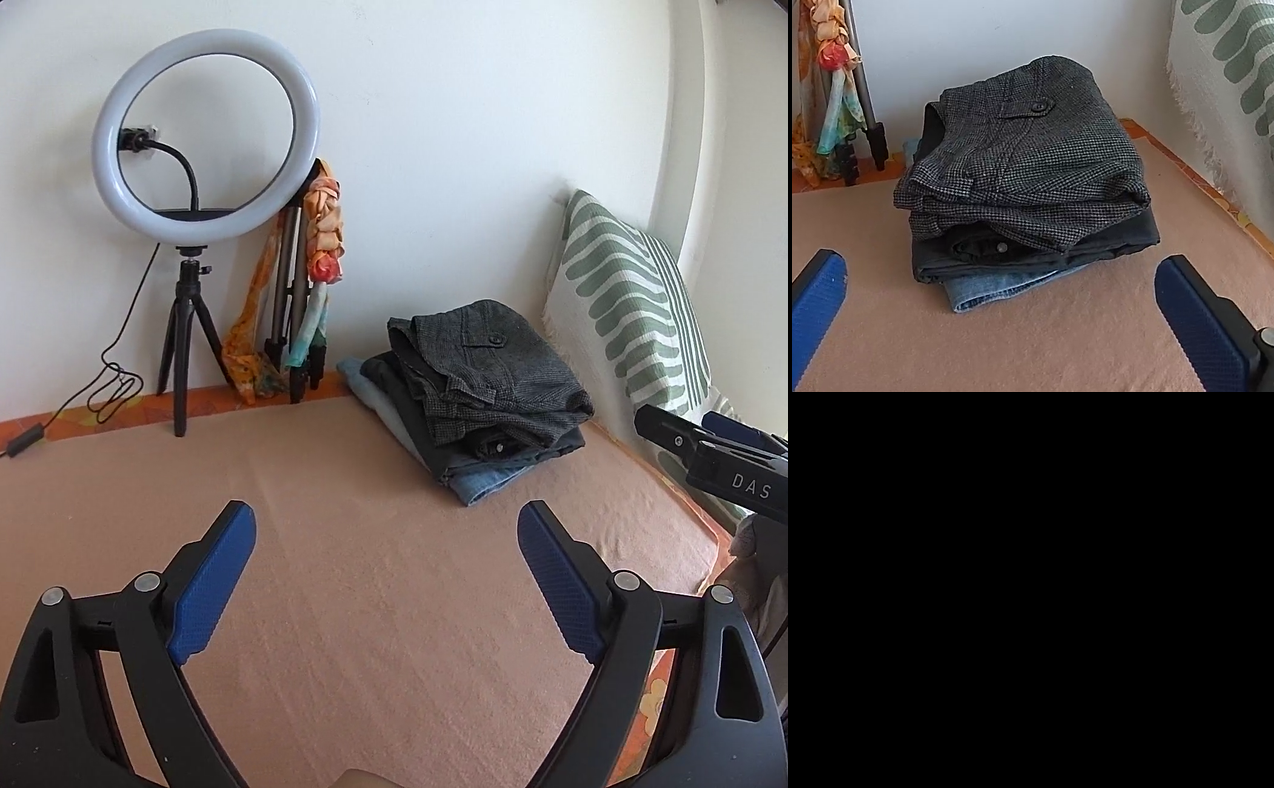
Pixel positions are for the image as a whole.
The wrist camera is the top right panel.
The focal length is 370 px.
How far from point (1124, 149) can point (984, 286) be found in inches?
7.03

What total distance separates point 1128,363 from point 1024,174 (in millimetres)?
188

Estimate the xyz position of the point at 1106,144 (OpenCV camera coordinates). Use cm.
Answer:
(6.7, -4.6, 33.5)

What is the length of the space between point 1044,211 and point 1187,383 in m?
0.199

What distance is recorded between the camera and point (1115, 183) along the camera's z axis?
31.8 centimetres

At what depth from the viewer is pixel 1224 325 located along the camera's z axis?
7.6 cm

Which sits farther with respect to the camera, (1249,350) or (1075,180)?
(1075,180)

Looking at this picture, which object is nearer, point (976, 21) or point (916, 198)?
point (916, 198)

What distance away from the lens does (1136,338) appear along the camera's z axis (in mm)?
316

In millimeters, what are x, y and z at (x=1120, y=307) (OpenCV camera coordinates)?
(85, 109, 345)

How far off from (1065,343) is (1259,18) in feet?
1.577

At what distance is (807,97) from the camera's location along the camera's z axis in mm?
425

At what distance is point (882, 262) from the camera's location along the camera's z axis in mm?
380

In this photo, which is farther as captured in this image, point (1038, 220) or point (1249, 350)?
point (1038, 220)

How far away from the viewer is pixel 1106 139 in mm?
337

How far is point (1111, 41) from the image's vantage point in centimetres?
58.0

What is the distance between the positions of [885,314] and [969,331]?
83 mm

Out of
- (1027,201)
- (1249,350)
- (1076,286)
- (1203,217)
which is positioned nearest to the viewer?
(1249,350)

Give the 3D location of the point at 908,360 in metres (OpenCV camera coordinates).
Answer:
(-0.103, 0.145, 0.289)

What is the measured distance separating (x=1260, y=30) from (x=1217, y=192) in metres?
0.240

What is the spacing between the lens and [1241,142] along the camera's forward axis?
48.6cm

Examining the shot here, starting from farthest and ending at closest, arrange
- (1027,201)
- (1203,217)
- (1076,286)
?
(1203,217) → (1076,286) → (1027,201)

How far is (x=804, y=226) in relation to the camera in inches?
16.26
